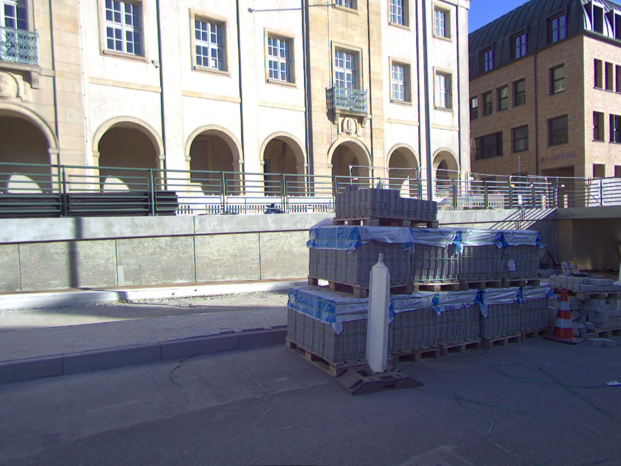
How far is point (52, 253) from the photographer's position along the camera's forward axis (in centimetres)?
865

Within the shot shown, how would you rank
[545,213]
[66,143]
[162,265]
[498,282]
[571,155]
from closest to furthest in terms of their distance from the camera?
1. [498,282]
2. [162,265]
3. [66,143]
4. [545,213]
5. [571,155]

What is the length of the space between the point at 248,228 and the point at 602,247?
64.9 ft

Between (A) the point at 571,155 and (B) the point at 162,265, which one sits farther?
(A) the point at 571,155

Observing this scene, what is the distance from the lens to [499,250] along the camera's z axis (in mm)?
5652

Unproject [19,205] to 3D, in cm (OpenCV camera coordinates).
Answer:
(-661, -59, 834)

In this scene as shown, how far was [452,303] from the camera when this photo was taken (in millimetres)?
5163

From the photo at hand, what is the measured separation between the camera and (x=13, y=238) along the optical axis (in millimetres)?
8266

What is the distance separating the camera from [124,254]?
31.1ft

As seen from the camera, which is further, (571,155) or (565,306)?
(571,155)

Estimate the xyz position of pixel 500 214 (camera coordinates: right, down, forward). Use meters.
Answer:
(8.52, -0.80, 17.63)

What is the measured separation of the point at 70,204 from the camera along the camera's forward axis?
8924 mm

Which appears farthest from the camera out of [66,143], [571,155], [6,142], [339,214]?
[571,155]

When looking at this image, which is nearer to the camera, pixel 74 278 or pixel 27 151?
pixel 74 278

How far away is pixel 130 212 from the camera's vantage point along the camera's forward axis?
9770 mm

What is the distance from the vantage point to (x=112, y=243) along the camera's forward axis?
30.7ft

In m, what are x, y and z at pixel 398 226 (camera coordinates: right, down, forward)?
(1.06, -0.07, 4.68)

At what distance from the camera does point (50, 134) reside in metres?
12.5

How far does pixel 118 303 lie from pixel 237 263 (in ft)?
12.1

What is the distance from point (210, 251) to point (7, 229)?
15.4ft

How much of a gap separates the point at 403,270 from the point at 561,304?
3016 millimetres

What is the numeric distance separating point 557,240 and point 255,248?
52.3 feet

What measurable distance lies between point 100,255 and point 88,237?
510 mm
